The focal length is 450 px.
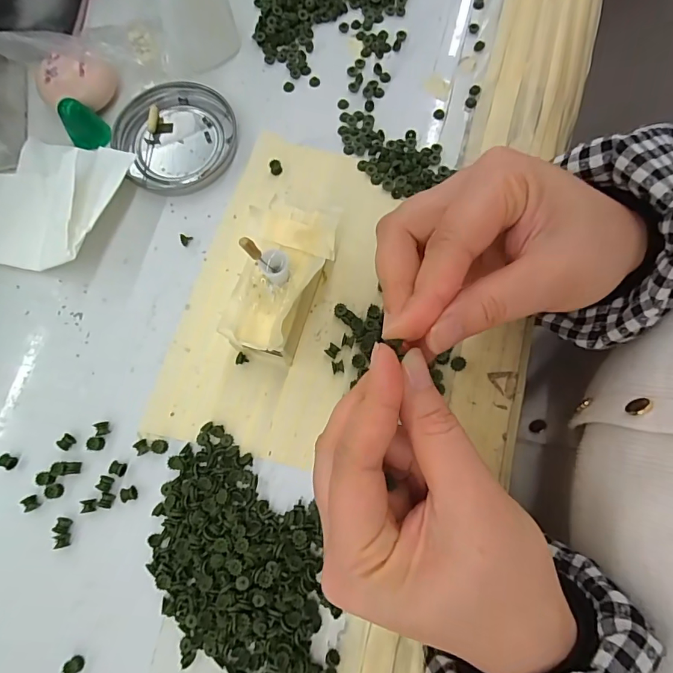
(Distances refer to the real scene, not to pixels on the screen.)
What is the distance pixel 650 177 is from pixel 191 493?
0.841 ft

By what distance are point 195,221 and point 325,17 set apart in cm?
17.5

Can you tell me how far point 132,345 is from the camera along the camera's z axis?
0.26m

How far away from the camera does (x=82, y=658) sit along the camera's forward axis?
22.2 centimetres

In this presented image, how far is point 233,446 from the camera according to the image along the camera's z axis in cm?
24.4

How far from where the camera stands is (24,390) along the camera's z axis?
10.19 inches

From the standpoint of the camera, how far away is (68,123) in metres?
0.28

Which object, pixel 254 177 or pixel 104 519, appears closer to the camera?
pixel 104 519

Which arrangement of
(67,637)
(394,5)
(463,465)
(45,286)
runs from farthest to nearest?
1. (394,5)
2. (45,286)
3. (67,637)
4. (463,465)

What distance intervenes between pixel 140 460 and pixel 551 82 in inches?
13.41

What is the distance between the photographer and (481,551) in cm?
14.5

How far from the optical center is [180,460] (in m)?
0.24

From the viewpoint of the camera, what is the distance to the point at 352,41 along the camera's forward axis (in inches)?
12.21

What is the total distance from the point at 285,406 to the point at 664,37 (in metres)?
1.76

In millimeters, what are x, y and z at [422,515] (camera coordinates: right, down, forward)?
(30, 62, 156)

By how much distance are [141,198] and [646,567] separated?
0.32m

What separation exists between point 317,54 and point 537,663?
0.35m

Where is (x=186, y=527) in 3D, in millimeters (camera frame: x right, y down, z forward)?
(-76, 97, 228)

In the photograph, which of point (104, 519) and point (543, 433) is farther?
point (543, 433)

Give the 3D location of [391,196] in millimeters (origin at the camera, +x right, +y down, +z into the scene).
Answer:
(34, -87, 280)

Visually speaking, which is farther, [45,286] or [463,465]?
[45,286]

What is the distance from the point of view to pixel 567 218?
0.576ft

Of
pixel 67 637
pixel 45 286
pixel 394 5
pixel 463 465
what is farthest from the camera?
pixel 394 5
